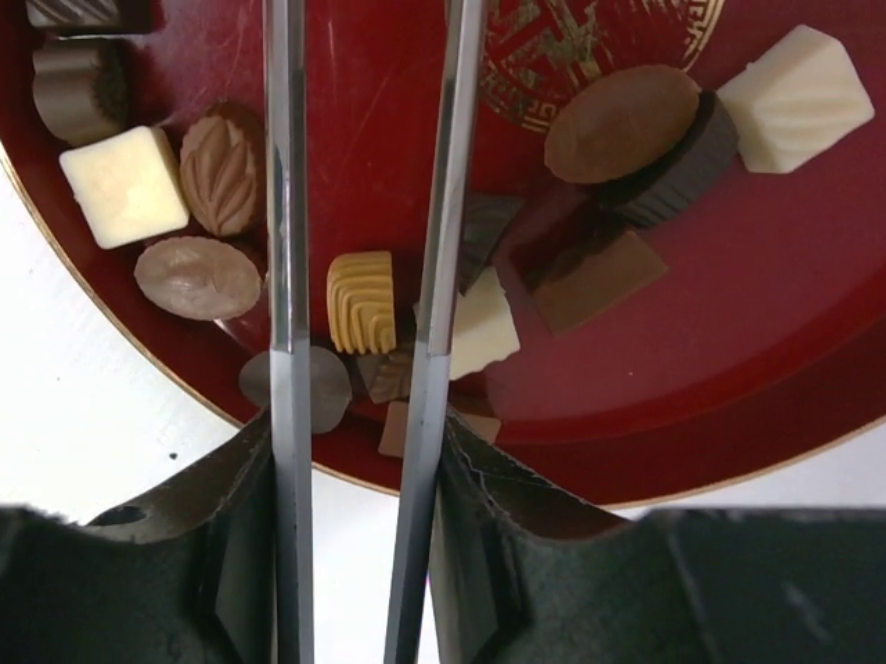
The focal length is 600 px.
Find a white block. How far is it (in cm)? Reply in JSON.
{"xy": [123, 169], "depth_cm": 15.5}
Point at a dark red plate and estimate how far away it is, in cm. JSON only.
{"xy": [784, 339], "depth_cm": 19.2}
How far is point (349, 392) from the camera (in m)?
0.183
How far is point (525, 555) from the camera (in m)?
0.051
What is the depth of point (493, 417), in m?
0.190
